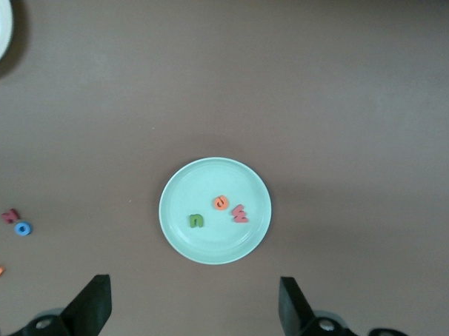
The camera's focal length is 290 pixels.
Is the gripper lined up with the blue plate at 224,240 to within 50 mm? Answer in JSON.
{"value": false}
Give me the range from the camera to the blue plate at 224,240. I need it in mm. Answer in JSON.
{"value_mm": 538}
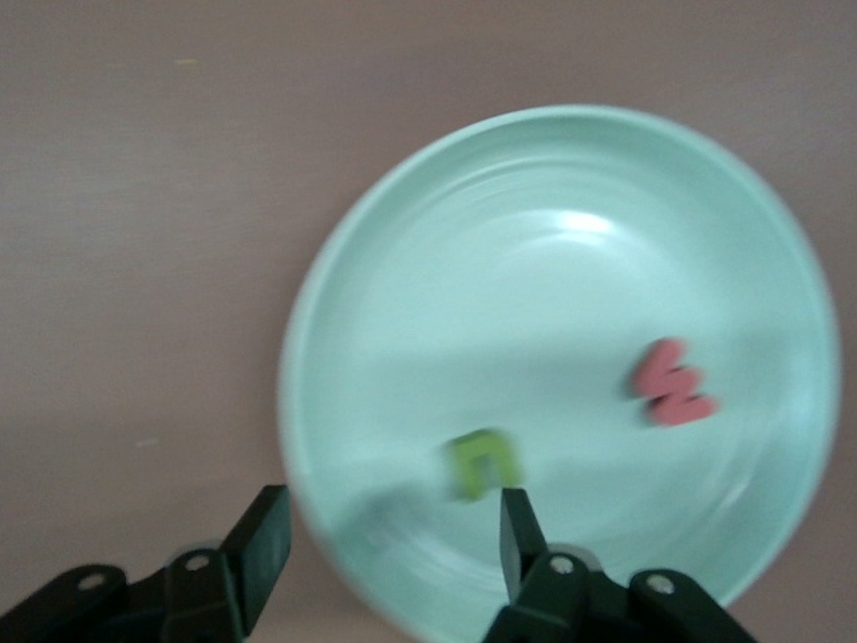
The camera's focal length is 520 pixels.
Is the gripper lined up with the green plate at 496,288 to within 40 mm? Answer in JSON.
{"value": false}
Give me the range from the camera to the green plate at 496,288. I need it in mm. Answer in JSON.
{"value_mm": 193}
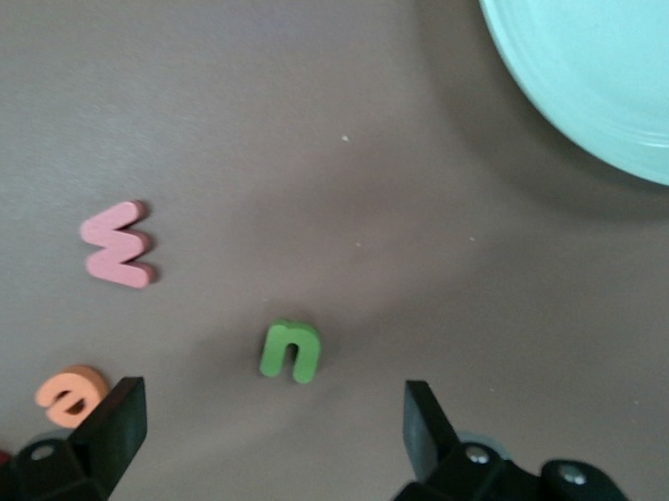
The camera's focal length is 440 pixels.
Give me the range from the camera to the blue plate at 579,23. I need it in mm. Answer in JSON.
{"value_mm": 167}
